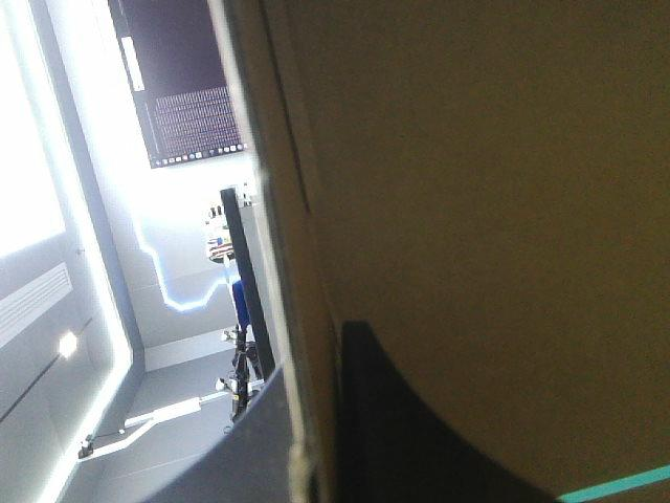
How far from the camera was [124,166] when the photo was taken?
129.13 inches

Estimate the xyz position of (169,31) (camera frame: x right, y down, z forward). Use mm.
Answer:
(-903, -1082, 2913)

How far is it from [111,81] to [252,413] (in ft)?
11.193

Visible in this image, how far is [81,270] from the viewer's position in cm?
308.5

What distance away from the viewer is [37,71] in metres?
2.897

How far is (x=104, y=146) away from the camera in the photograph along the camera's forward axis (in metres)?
3.226

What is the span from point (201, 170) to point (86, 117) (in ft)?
2.407

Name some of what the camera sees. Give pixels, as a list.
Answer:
- board (471,189)

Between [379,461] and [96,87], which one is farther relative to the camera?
[96,87]

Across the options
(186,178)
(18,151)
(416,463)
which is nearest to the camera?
(416,463)

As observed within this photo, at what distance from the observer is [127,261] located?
11.400 feet

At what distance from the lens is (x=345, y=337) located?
107 millimetres

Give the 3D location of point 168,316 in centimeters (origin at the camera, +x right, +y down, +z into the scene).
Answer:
(-114.9, 64.5, 366.7)

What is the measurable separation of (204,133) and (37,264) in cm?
115.9

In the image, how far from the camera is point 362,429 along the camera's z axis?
0.248 feet

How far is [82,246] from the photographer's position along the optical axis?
3134 millimetres

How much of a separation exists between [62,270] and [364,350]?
3198mm

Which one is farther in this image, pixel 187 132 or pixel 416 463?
pixel 187 132
